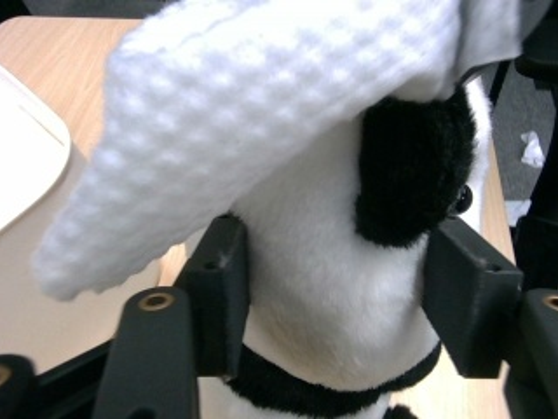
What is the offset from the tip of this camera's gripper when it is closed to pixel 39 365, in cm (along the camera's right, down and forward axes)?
(-15.7, 8.5, 11.7)

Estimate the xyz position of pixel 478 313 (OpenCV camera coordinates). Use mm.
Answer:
(37, 19, 67)

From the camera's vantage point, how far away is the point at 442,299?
0.261 feet

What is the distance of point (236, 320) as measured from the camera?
0.079 m

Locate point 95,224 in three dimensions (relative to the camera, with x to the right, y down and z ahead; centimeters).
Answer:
(-3.2, 0.3, 6.8)

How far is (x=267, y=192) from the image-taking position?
0.304ft

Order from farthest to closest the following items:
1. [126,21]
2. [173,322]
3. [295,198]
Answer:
[126,21] > [295,198] > [173,322]

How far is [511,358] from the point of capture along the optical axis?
64 mm

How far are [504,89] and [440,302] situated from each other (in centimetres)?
141.6

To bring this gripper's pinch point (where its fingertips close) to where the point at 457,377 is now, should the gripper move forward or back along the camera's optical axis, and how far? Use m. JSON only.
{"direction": "forward", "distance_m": 0.132}

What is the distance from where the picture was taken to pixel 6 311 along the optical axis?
18.6 centimetres

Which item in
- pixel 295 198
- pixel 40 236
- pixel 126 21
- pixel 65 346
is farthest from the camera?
pixel 126 21

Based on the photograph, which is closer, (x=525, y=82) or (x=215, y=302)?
(x=215, y=302)

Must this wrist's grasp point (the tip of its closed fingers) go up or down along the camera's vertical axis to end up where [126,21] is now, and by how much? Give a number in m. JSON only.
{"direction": "up", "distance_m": 0.248}

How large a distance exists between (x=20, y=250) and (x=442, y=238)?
0.175 metres

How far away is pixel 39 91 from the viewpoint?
0.434 metres

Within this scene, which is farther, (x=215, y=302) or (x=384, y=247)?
(x=384, y=247)

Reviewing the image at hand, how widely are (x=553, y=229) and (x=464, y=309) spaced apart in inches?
20.33

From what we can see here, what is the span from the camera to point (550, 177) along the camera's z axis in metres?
0.456

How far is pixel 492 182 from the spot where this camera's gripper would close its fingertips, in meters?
0.273

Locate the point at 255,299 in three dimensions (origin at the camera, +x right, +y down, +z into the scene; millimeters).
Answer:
(-6, 22, 94)

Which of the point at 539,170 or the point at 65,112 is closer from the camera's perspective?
the point at 65,112

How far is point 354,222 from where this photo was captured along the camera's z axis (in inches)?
3.75

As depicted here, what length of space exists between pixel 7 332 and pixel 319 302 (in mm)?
176

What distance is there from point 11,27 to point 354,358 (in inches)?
24.03

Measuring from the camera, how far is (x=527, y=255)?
450 mm

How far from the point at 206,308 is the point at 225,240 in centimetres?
1.6
